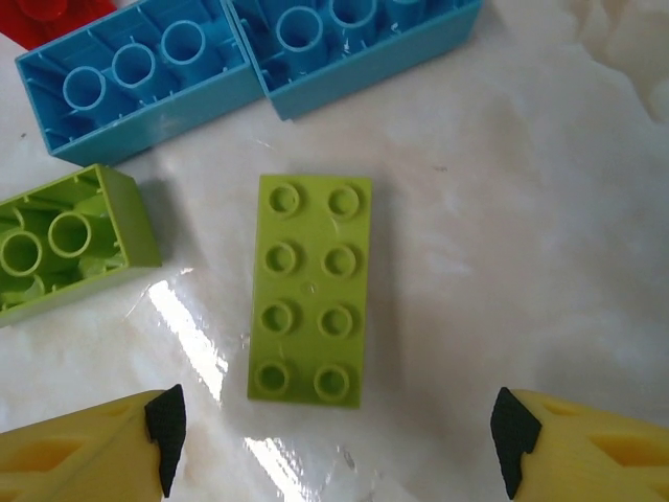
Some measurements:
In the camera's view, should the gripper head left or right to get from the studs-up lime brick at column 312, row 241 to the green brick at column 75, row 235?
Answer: Left.
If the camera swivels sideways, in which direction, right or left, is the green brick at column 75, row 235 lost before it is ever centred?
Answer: Right.
